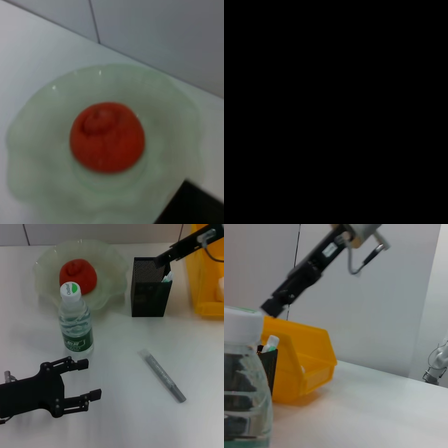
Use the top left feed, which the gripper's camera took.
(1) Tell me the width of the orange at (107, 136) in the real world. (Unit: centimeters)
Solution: Just about 8.5cm.
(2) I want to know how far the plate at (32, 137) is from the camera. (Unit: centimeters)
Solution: Looks like 38.6cm.
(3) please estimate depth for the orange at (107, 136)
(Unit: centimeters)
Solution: 36.3cm.
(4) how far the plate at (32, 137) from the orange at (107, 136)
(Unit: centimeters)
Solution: The distance is about 9.1cm.
